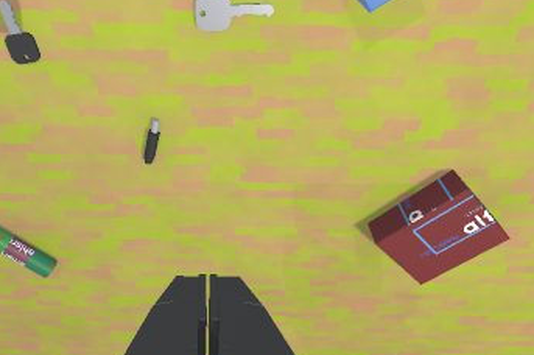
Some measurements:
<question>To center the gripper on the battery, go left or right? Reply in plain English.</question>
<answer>The answer is left.</answer>
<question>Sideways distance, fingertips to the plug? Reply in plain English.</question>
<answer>For the plug: 0.042 meters to the left.</answer>
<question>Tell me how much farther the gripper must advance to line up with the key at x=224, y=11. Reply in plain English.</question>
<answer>I'd say 0.229 meters.</answer>
